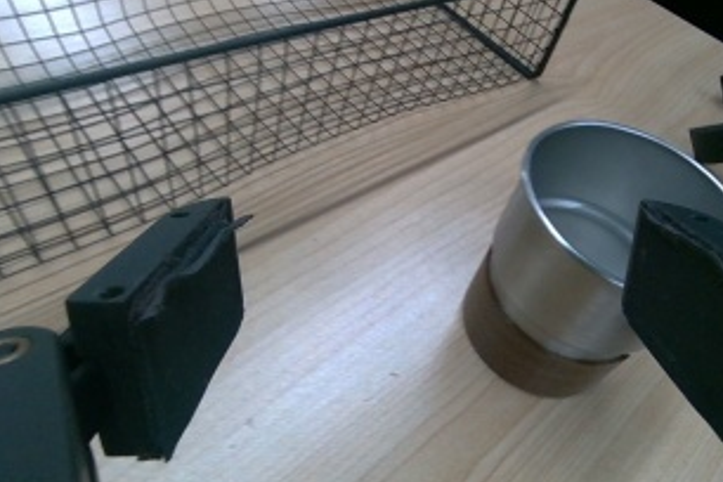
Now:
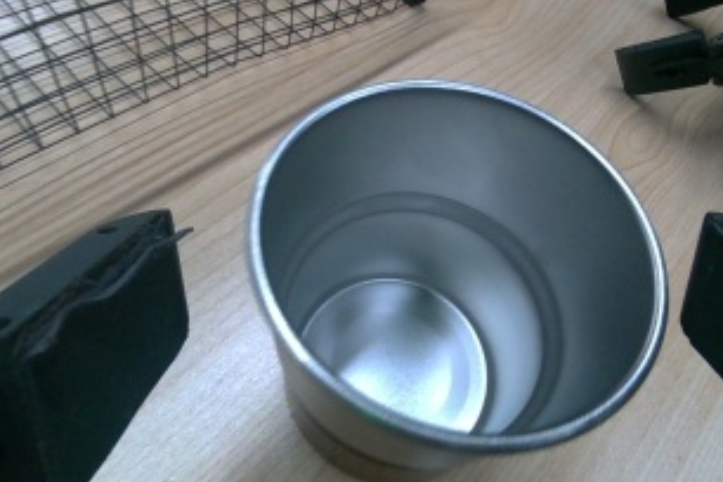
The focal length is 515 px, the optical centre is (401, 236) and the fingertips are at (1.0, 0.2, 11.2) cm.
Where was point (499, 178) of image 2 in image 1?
[634, 188]
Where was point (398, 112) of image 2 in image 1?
[569, 142]
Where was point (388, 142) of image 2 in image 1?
[562, 160]
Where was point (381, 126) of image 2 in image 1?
[559, 151]
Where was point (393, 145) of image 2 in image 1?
[564, 162]
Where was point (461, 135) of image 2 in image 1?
[610, 158]
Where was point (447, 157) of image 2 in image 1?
[599, 172]
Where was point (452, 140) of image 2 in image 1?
[603, 161]
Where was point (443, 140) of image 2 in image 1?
[597, 161]
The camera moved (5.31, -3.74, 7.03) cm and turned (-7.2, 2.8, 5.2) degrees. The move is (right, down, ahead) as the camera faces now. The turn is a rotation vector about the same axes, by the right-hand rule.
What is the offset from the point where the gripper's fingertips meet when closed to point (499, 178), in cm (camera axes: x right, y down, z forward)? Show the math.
Same point in image 1: (634, 188)
Lens distortion: small
Corrected for the turn = (634, 188) rotated by (7.2, -2.8, -5.2) degrees = (601, 103)
Parallax in x = 601 - 499 = 102 px
Pixels from centre = 601 - 401 = 200 px
Depth = (focal length * move right - pixels from centre * move ahead) / parallax = (515 * 5.31 - 200 * 7.03) / 102 = (2734.65 - 1406) / 102 = 1328.65 / 102 = 13.0 cm
Right of the camera = (x - centre x) * depth / focal length = (499 - 401) * 13.0 / 515 = 2.5 cm
Down from the camera = (y - centre y) * depth / focal length = (178 - 236) * 13.0 / 515 = -1.5 cm
From the fingertips = (right, down, depth) - fingertips = (2.5, -1.5, 13.0) - (1.0, 0.2, 11.2) = (1.5, -1.7, 1.8) cm
Would the fingertips close on that exact spot? no
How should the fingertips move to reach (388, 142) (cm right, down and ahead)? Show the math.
Same point in image 1: (562, 160)
Lens distortion: small
Corrected for the turn = (562, 160) rotated by (7.2, -2.8, -5.2) degrees = (528, 80)
Parallax in x = 528 - 388 = 140 px
Pixels from centre = 528 - 401 = 127 px
Depth = (focal length * move right - pixels from centre * move ahead) / parallax = (515 * 5.31 - 127 * 7.03) / 140 = (2734.65 - 892.81) / 140 = 1841.84 / 140 = 13.2 cm
Right of the camera = (x - centre x) * depth / focal length = (388 - 401) * 13.2 / 515 = -0.3 cm
Down from the camera = (y - centre y) * depth / focal length = (142 - 236) * 13.2 / 515 = -2.4 cm
From the fingertips = (right, down, depth) - fingertips = (-0.3, -2.4, 13.2) - (1.0, 0.2, 11.2) = (-1.3, -2.6, 2.0) cm
Would the fingertips close on that exact spot? no
